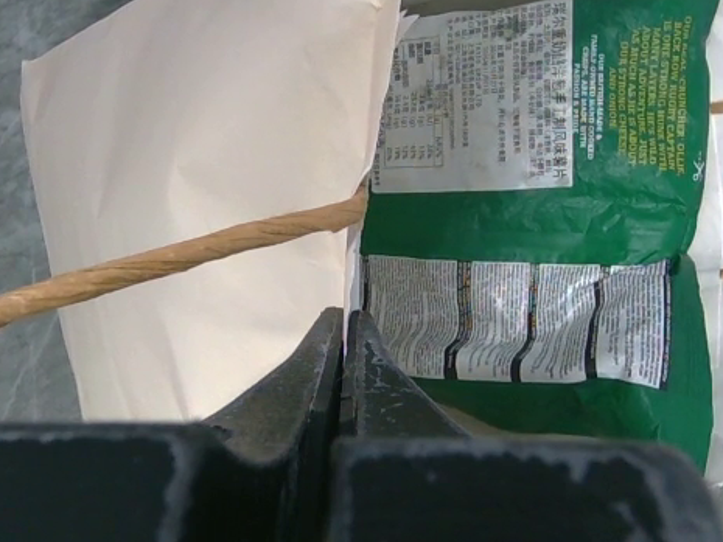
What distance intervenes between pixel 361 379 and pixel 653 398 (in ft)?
0.514

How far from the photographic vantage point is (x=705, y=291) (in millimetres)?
247

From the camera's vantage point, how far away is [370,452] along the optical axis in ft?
0.112

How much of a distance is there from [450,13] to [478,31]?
1.6 cm

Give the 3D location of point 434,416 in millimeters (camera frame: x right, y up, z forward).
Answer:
(10, -20, 84)

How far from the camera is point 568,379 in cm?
22.7

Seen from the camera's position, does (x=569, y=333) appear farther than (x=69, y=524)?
Yes

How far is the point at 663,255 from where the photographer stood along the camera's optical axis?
0.236m

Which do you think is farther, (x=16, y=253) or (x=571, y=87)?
(x=16, y=253)

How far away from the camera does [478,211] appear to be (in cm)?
26.1

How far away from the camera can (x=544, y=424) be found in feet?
0.792

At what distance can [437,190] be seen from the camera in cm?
26.8

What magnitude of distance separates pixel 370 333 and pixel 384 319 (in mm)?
162

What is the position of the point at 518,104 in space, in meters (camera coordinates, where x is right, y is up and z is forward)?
(0.065, 0.069, 0.248)

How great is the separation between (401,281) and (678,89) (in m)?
0.139

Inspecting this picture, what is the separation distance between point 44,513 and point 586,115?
9.61 inches

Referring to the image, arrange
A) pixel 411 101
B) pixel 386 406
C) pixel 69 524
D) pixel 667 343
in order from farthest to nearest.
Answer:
1. pixel 411 101
2. pixel 667 343
3. pixel 386 406
4. pixel 69 524

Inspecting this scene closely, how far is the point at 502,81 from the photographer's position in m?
0.249

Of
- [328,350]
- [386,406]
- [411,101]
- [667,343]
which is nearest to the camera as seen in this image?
[386,406]

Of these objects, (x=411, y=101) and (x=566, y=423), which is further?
(x=411, y=101)

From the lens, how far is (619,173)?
0.783 feet

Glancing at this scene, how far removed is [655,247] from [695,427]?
69 millimetres

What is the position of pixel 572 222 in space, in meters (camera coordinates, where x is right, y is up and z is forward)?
(0.087, 0.020, 0.248)
